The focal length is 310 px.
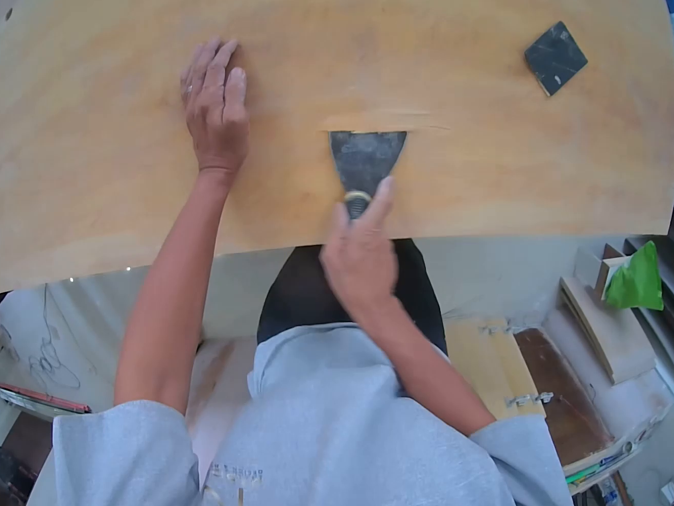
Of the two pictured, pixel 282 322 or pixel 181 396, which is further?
pixel 282 322

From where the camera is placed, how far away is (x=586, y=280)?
1.185 m

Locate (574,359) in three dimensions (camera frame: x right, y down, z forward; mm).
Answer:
(1204, 491, 1170)

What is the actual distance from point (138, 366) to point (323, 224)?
279 mm

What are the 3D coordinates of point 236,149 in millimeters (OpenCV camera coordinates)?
(-111, -117, 323)

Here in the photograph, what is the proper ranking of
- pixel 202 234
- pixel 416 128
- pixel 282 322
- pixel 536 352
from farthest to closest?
pixel 536 352 > pixel 282 322 > pixel 416 128 > pixel 202 234

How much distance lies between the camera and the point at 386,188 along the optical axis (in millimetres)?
363

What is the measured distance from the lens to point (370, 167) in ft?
1.225

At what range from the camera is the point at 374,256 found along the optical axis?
1.144 ft

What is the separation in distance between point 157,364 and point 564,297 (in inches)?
67.40

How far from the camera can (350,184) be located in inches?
15.01

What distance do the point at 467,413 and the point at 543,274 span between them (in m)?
1.422

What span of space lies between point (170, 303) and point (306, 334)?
28.1 cm

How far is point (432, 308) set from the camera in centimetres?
63.0

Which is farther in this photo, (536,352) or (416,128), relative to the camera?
(536,352)

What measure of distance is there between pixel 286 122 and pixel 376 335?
287 mm

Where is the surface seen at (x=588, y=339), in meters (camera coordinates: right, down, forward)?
(1.246, 0.383, 1.130)

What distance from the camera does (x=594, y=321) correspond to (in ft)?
3.534

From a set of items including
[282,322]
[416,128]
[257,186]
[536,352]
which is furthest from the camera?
[536,352]

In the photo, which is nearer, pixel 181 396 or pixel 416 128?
pixel 181 396

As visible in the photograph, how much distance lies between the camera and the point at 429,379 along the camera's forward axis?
0.331m

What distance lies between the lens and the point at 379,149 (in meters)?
0.367

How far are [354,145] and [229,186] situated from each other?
156 mm
